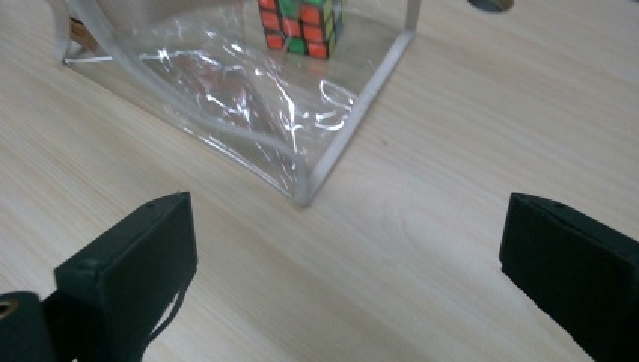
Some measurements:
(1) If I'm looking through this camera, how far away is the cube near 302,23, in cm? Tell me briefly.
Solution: The range from the camera to the cube near 302,23 is 26 cm.
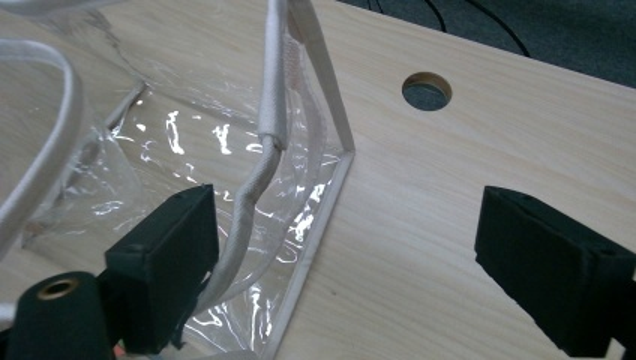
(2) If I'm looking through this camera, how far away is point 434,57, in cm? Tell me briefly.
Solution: The range from the camera to point 434,57 is 35 cm.
